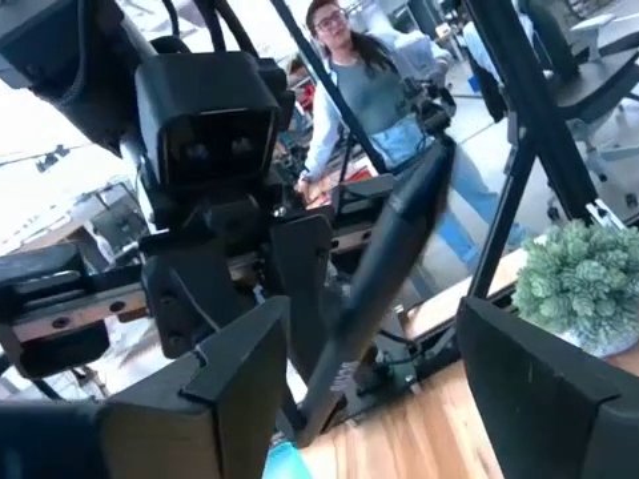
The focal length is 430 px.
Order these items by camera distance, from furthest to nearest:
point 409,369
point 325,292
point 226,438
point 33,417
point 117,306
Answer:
point 409,369 > point 117,306 > point 325,292 > point 226,438 > point 33,417

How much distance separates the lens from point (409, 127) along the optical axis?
1662 millimetres

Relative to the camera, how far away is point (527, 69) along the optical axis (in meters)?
0.470

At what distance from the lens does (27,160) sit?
168.15 inches

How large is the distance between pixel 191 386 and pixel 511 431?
59mm

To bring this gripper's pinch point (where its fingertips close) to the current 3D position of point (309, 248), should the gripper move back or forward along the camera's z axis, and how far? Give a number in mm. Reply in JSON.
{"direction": "forward", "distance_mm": 62}

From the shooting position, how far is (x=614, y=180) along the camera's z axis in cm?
243.2

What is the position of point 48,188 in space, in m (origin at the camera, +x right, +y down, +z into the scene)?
(-2.633, -0.498, 4.316)

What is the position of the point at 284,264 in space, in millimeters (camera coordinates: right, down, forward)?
(-13, 10, 169)

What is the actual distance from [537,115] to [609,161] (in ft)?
8.914

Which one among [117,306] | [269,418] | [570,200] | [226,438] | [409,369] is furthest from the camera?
[409,369]

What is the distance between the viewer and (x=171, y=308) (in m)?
0.170

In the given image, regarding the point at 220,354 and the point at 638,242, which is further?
the point at 638,242

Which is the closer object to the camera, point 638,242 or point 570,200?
point 638,242

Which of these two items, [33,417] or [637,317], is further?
[637,317]

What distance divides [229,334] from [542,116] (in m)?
0.517

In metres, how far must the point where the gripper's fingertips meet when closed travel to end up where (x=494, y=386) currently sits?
0.032

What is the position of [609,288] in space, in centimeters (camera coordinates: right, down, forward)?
(28.1, 4.7, 40.1)

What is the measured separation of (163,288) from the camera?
0.168 meters

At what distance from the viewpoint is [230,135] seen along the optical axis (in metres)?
0.170

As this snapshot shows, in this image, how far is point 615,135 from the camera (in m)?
2.880

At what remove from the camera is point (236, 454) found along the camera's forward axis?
6.6cm

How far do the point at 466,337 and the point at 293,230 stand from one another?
0.089 meters

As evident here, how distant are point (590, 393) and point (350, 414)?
61.4cm

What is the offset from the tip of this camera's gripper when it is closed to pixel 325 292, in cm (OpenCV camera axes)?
(-1.3, 0.1, 6.1)

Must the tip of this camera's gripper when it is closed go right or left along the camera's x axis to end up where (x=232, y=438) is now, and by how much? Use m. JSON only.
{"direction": "left", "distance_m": 0.029}

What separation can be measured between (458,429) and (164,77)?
50.2 cm
